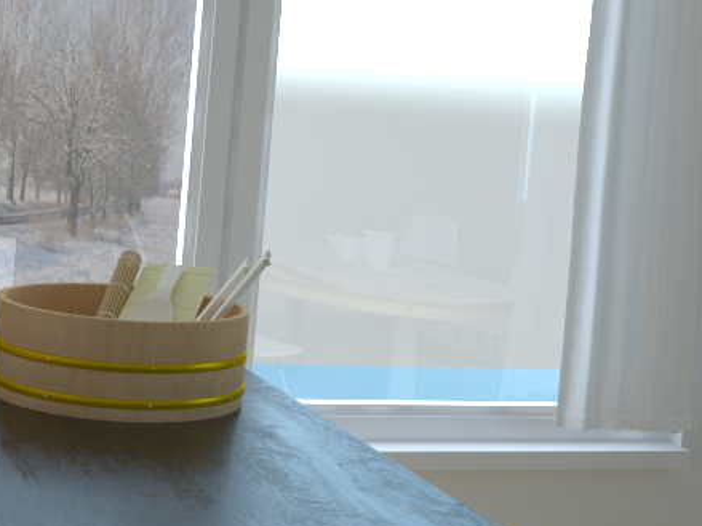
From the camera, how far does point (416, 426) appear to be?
3.83 m

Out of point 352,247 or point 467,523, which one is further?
point 352,247

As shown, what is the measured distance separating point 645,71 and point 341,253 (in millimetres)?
942

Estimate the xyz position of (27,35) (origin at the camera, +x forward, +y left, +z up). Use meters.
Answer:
(3.32, 0.78, 0.54)

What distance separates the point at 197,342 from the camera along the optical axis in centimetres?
196

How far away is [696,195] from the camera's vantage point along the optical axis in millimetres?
3865

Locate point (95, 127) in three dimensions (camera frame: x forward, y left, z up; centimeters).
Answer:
(342, 63, 33)

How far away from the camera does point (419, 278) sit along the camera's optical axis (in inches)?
150

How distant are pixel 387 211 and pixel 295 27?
0.55 m

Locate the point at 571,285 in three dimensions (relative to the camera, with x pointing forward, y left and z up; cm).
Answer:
(385, -59, -6)

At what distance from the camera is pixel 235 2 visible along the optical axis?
3.48 meters

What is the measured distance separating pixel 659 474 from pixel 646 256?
641mm

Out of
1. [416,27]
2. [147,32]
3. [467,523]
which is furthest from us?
[416,27]

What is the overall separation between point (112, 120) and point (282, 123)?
44cm

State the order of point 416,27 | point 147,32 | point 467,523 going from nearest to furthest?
point 467,523
point 147,32
point 416,27

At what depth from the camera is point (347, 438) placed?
6.44 feet

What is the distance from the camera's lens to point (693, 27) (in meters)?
3.84

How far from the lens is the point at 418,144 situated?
12.3ft

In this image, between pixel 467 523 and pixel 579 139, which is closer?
pixel 467 523

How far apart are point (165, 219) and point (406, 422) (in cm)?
86

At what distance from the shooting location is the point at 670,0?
12.4 feet

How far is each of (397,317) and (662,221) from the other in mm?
754
